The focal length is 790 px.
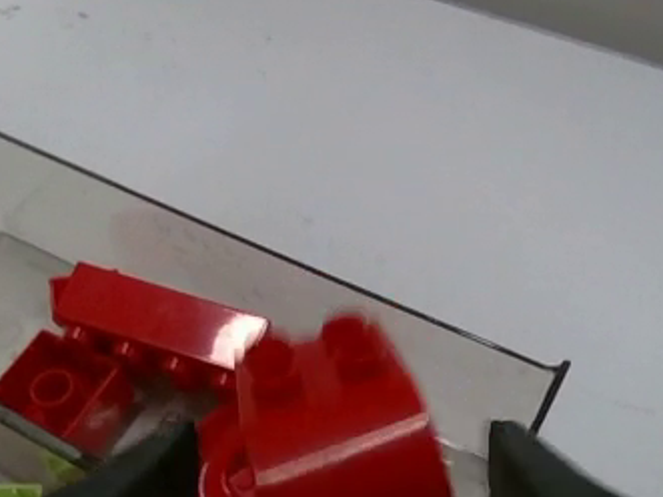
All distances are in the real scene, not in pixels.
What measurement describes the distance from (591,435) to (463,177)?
0.407ft

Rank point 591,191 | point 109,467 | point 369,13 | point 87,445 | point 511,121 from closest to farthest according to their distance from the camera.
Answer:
point 109,467 < point 87,445 < point 591,191 < point 511,121 < point 369,13

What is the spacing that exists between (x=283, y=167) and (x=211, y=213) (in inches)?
1.49

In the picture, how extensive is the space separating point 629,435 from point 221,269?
14.5 cm

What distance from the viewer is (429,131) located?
0.348 metres

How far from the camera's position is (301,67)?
0.378 meters

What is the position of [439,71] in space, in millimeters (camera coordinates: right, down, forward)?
(51, -81, 375)

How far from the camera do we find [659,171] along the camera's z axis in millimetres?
329

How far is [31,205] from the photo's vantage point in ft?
1.045

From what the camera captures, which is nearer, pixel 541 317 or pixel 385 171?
pixel 541 317

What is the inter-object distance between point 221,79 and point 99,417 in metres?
0.187

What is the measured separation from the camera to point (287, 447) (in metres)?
0.131

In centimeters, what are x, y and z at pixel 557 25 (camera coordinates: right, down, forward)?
(12.4, -12.1, 44.2)

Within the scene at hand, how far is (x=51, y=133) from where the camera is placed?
1.154 ft

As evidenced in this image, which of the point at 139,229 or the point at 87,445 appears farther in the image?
the point at 139,229

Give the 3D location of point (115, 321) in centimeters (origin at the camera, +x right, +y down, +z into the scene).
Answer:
(-6.6, 2.3, 24.1)

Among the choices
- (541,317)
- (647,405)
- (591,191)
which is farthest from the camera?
(591,191)

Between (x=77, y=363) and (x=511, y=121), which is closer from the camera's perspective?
(x=77, y=363)

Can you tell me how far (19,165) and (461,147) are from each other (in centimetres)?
17.5

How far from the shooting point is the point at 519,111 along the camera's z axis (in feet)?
1.166

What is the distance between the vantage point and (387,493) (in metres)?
0.126

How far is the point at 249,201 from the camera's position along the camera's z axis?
322 millimetres

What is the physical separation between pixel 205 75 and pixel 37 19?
9.7cm
